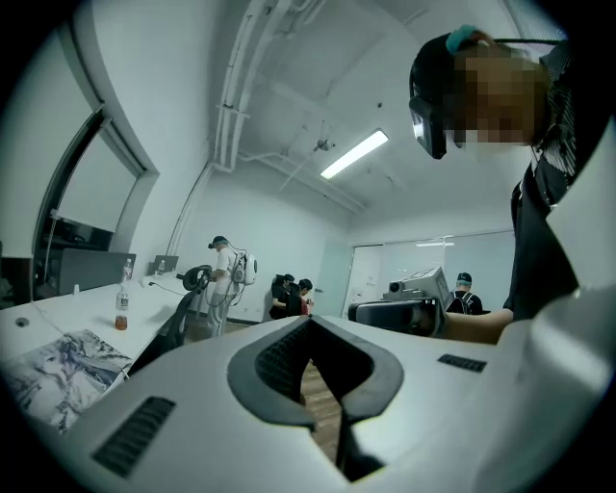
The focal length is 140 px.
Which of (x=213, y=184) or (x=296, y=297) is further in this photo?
(x=213, y=184)

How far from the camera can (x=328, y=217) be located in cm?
360.8

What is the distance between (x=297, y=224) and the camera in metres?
3.158

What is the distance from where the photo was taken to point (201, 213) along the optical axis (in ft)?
7.205

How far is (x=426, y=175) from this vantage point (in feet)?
7.327

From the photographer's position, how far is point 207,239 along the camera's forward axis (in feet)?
7.348

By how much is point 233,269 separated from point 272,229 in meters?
1.331

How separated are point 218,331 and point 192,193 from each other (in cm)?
211.6

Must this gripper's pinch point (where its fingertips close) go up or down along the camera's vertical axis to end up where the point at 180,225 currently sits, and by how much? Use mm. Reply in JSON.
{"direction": "up", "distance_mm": 384}

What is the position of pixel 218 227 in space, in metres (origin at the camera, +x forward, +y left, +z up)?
(2.340, 1.569, 0.345)

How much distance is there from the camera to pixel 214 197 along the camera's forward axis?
230.8cm

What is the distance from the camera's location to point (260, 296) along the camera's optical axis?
104.92 inches

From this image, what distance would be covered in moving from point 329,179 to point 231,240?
2444 mm

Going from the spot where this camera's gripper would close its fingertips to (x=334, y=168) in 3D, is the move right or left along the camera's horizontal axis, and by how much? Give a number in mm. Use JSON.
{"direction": "right", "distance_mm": 401}

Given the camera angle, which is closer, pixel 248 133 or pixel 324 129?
pixel 324 129

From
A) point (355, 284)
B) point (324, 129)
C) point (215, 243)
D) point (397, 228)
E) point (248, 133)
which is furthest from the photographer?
point (355, 284)

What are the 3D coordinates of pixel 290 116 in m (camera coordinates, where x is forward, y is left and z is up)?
(1.847, 0.265, 2.081)

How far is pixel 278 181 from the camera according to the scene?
297.0cm

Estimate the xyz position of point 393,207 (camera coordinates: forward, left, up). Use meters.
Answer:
(3.080, -2.021, 0.934)

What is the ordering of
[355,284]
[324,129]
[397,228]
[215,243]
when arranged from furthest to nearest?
[355,284] → [397,228] → [324,129] → [215,243]

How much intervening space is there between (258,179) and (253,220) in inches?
34.08

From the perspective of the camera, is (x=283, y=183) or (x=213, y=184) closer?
(x=213, y=184)

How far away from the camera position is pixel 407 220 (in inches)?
108.34

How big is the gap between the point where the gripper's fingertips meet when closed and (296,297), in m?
2.063

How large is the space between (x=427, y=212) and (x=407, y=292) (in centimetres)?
328.1

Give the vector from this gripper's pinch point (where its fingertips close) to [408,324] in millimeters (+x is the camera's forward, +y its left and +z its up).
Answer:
(44, -124, -48)

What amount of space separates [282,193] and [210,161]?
5.021 feet
